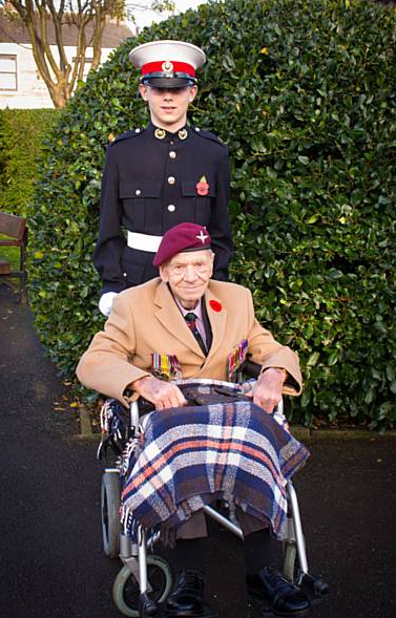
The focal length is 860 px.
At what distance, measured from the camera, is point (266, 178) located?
512 centimetres

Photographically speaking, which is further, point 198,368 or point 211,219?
point 211,219

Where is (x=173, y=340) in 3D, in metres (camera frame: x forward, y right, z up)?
(3.51, -0.10, -0.13)

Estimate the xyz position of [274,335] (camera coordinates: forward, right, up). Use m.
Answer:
(5.22, 0.47, -0.16)

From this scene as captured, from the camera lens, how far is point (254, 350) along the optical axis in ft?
11.9

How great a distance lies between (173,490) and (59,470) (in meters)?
2.07

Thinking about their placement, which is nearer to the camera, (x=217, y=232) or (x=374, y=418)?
(x=217, y=232)

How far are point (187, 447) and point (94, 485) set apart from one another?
181 centimetres

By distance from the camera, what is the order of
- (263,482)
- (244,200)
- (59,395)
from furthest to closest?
(59,395), (244,200), (263,482)

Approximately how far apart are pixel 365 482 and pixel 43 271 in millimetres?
2660

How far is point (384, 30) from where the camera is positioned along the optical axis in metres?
5.36

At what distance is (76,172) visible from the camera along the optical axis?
566 centimetres

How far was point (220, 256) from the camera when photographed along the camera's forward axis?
4.34 metres

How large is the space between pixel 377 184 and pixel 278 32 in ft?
3.71

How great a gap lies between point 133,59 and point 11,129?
15602 mm

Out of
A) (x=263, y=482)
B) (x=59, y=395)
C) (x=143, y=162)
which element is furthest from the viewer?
(x=59, y=395)

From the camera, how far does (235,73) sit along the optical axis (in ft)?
17.5

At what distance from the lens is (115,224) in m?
4.25

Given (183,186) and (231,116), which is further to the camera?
(231,116)

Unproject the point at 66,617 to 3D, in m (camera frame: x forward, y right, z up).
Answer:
(3.42, -0.52, -1.23)

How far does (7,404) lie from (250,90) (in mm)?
2780

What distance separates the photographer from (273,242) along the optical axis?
513 centimetres

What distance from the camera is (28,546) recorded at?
4.01 m
